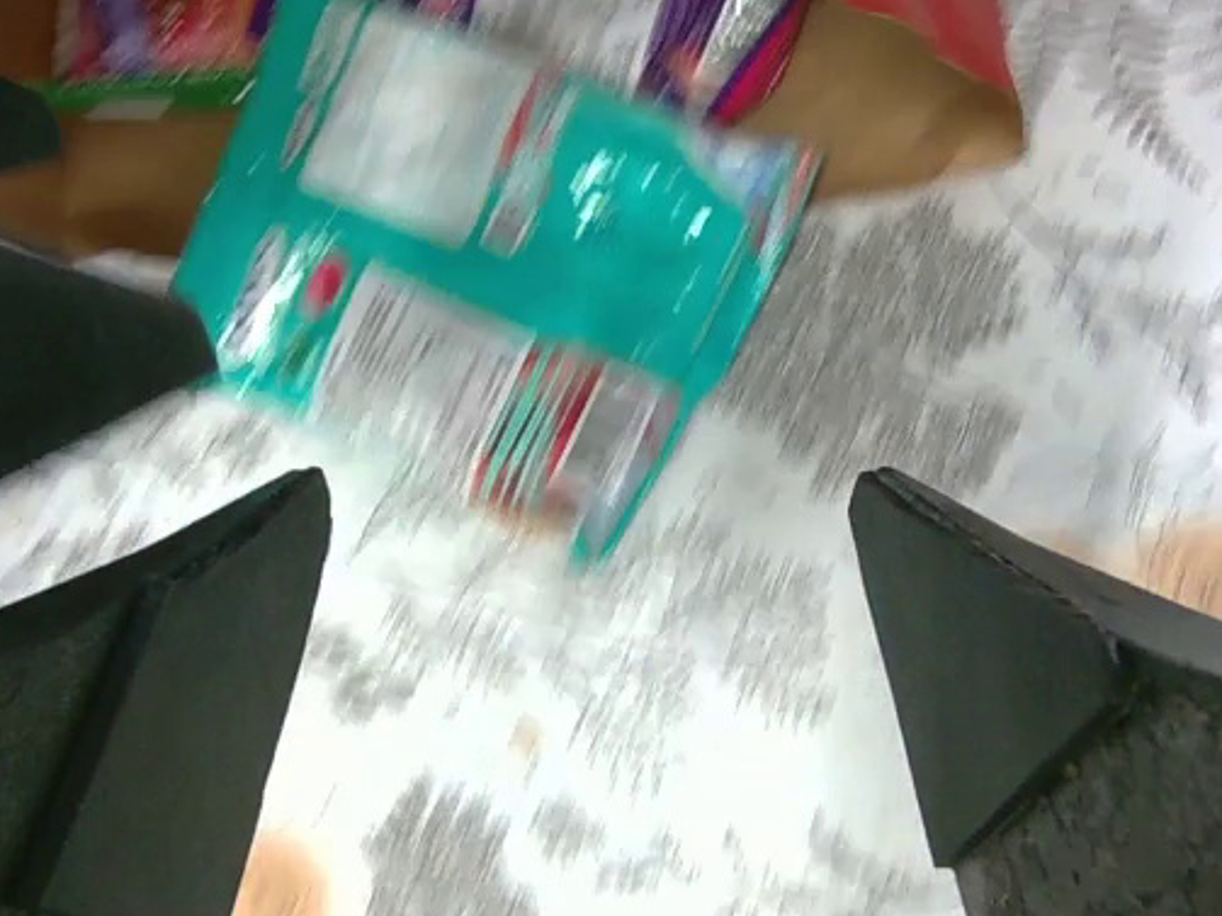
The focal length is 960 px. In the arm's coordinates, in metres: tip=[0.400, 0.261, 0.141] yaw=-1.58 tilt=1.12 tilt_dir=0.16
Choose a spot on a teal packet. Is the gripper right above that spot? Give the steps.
Teal packet: at (491, 266)
Spot straight below the gripper: (746, 533)
Error right in the image ~ -0.065 m
Error up in the image ~ 0.075 m
Image right, in the arm's axes = (cos(yaw), sin(yaw)) = (cos(-1.58), sin(-1.58)) = (-0.009, -1.000)
Image up, in the arm's axes = (-sin(yaw), cos(yaw)) = (1.000, -0.009)
Move = error right * image right + error up * image up = -0.065 * (-0.009, -1.000) + 0.075 * (1.000, -0.009) = (0.076, 0.064) m
Goal = tip + move = (0.400, 0.261) + (0.076, 0.064) = (0.476, 0.325) m
Length of the move = sqrt(0.076**2 + 0.064**2) = 0.099 m
Lined up (within 0.02 m)? 0.099 >= 0.02, so no
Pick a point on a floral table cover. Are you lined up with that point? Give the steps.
Floral table cover: at (1101, 338)
Spot straight below the gripper: (746, 533)
Error right in the image ~ 0.098 m
Error up in the image ~ 0.049 m
Image right, in the arm's axes = (cos(yaw), sin(yaw)) = (cos(-1.58), sin(-1.58)) = (-0.009, -1.000)
Image up, in the arm's axes = (-sin(yaw), cos(yaw)) = (1.000, -0.009)
Move = error right * image right + error up * image up = 0.098 * (-0.009, -1.000) + 0.049 * (1.000, -0.009) = (0.048, -0.098) m
Goal = tip + move = (0.400, 0.261) + (0.048, -0.098) = (0.448, 0.163) m
Length of the move = sqrt(0.048**2 + (-0.098)**2) = 0.109 m
Lined up (within 0.02 m)? 0.109 >= 0.02, so no
